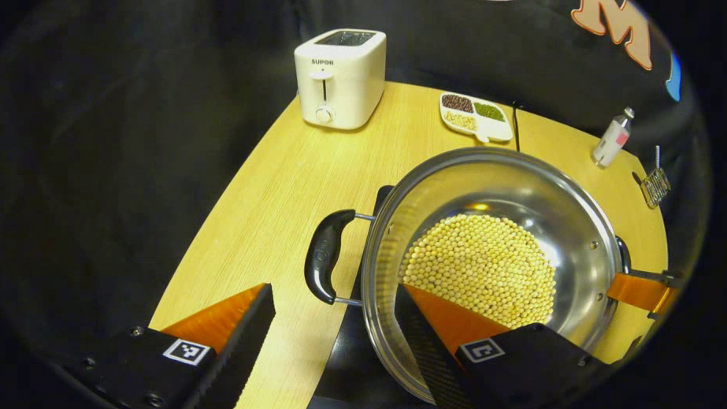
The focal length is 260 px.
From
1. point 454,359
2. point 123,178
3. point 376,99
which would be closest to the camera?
point 454,359

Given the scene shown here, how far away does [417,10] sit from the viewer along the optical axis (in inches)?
15.21

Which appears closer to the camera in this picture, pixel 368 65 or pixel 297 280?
pixel 297 280

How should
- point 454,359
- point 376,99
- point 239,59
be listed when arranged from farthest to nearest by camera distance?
point 376,99, point 239,59, point 454,359

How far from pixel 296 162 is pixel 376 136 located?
0.150 meters

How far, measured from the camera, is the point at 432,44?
46.3 cm

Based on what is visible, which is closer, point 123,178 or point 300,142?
point 123,178

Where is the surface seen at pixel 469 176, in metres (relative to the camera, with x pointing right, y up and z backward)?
(0.101, 0.028, -0.222)

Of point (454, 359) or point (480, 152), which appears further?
point (480, 152)

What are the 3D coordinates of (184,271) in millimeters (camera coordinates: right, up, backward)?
(-216, -101, -245)

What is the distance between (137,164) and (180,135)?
8.4cm

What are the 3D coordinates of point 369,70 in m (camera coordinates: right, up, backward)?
(0.016, 0.240, -0.348)

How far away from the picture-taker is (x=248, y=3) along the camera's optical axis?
10.42 inches

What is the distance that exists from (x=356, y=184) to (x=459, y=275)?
0.203m

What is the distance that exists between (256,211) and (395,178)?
0.204m

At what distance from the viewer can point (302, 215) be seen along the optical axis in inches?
12.48

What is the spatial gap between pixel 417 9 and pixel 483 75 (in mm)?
253

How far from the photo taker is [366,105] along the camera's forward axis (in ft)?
1.311

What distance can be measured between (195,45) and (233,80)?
110 mm

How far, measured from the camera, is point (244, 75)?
0.354 metres

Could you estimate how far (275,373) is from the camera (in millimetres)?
192

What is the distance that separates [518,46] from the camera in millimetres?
413

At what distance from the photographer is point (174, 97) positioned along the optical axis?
24.0 cm
